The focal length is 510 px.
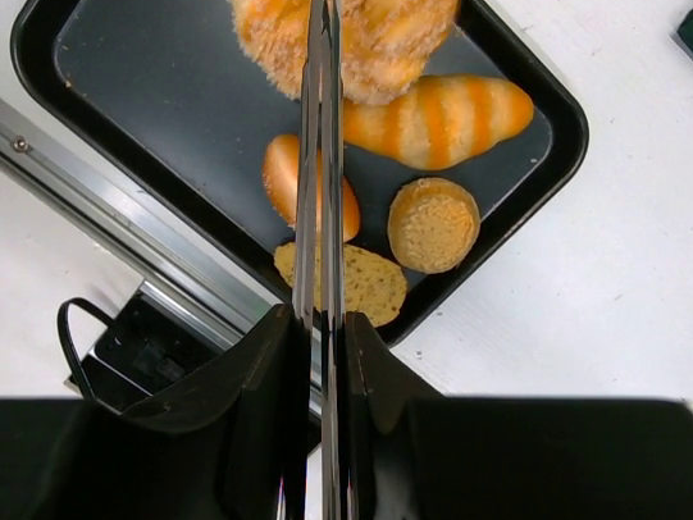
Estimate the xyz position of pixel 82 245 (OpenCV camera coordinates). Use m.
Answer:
(-0.200, -0.011, 0.377)

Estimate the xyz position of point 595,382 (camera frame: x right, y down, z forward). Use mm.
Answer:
(209, 103, 424)

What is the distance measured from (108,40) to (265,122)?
0.388ft

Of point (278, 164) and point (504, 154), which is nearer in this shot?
point (278, 164)

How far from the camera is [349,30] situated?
28.0 cm

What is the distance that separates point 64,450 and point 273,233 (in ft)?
1.157

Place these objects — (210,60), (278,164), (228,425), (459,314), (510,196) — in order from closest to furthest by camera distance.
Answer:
(228,425) → (278,164) → (210,60) → (510,196) → (459,314)

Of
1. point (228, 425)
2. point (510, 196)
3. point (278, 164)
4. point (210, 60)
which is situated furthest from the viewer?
point (510, 196)

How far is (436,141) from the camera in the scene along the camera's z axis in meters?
0.324

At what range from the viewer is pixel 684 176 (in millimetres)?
368

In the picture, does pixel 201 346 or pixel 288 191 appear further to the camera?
pixel 201 346

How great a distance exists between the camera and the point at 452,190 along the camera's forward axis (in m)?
0.339

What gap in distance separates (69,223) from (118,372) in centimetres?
12.9

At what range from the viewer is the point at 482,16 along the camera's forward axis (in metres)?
0.316

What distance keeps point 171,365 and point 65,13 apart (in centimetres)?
26.8

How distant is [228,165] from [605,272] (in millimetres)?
298

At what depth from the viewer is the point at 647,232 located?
1.252ft

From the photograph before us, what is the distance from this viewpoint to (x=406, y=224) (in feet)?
1.120

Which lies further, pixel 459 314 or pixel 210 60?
pixel 459 314

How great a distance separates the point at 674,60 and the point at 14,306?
0.521 metres

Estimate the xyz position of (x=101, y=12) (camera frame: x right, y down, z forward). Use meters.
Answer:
(-0.164, -0.166, 0.331)

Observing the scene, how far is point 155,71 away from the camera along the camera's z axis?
342mm

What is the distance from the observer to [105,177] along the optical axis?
1.211 feet
